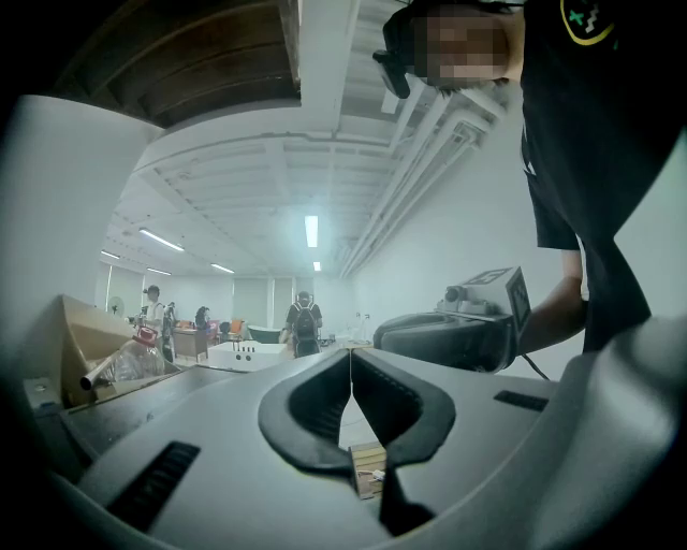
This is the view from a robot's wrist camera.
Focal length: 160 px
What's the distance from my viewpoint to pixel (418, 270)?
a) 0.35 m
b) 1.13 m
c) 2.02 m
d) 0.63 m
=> c)
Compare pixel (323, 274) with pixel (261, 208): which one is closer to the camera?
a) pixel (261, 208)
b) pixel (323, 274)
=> a)
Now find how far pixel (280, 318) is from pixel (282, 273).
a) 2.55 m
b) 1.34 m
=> b)
